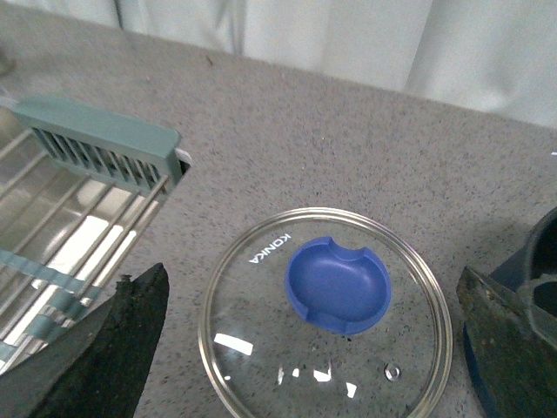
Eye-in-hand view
In the depth comparison of the surface at 73,19 and the surface at 268,22, the closer one is the surface at 268,22.
The surface at 323,85 and the surface at 182,79 sit about 16.8 centimetres from each other.
The depth at the surface at 552,97 is 34.9 centimetres.
The surface at 73,19 lies at a distance from the surface at 552,97 of about 61.8 centimetres.
Of the surface at 90,319 and the surface at 182,79, the shallower in depth is the surface at 90,319.
The depth of the surface at 23,46 is 45.6 centimetres.
The surface at 323,85 lies at roughly 40.8 centimetres from the camera.
The direct distance between the surface at 23,46 and the surface at 268,22 works out to 33.1 centimetres.
